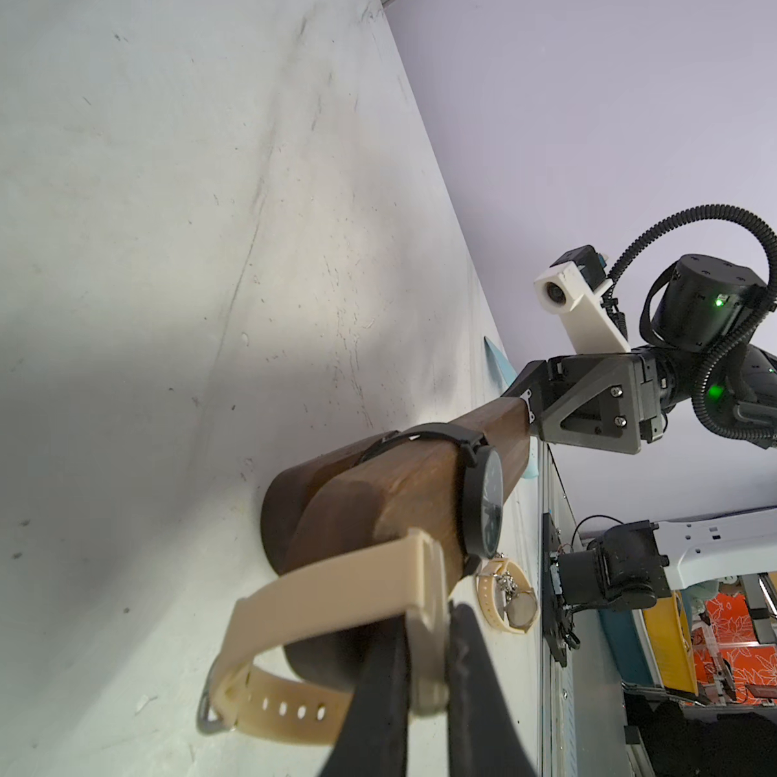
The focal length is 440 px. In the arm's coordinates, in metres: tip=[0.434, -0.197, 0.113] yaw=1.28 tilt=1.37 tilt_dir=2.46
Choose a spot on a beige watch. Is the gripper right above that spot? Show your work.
Beige watch: pixel (384, 581)
Where the gripper would land: (151, 663)
Error right in the picture ~ -0.022 m (as if seen from straight overhead; perspective puts the point's pixel right of the landing spot)
Error up in the picture ~ 0.004 m
Picture right, in the arm's axes = (cos(yaw), sin(yaw)) = (cos(1.28), sin(1.28)) = (0.287, 0.958)
Picture up, in the arm's axes = (-sin(yaw), cos(yaw)) = (-0.958, 0.287)
Move = error right * picture right + error up * picture up = -0.022 * (0.287, 0.958) + 0.004 * (-0.958, 0.287) = (-0.010, -0.020) m
New position = tip + move = (0.434, -0.197) + (-0.010, -0.020) = (0.424, -0.217) m
Distance to move = sqrt((-0.010)**2 + (-0.020)**2) = 0.022 m
Lined up (within 0.02 m)? 0.022 >= 0.02, so no
